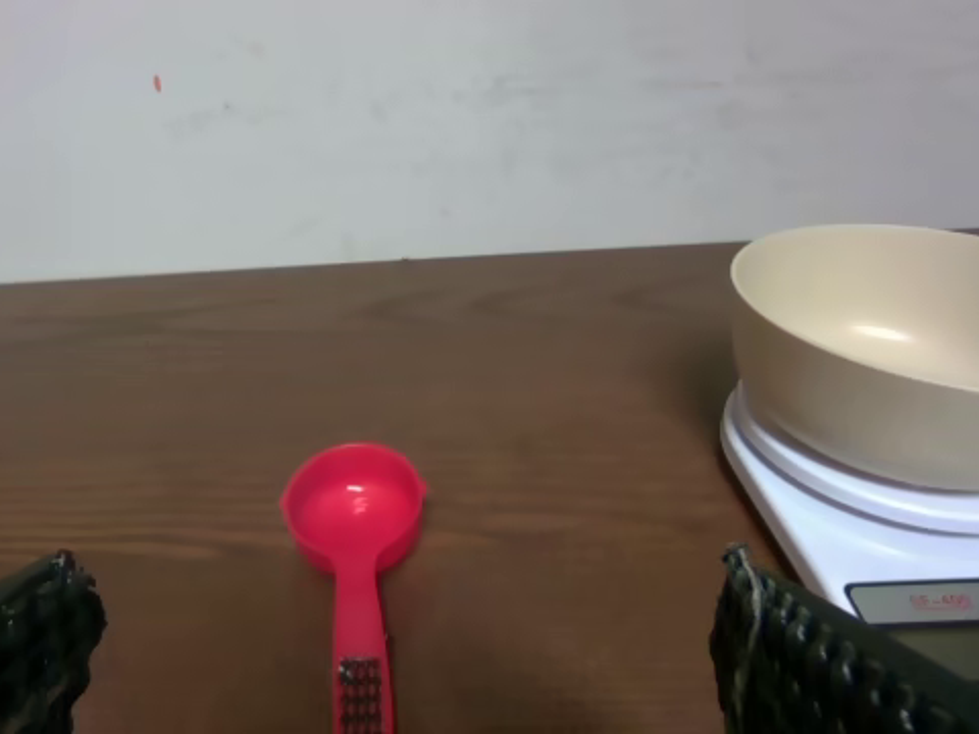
Prompt: Sideways distance, fingertips to the red scoop, in centimetres?
Response: left by 2.8 centimetres

Prompt: Is the scale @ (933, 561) inside 10 centimetres of the manipulator's finger tips? True or false?
Response: false

Prompt: Forward distance along the gripper's pointing direction, fingertips to the red scoop, in centimetres?
Response: approx. 20.0 centimetres

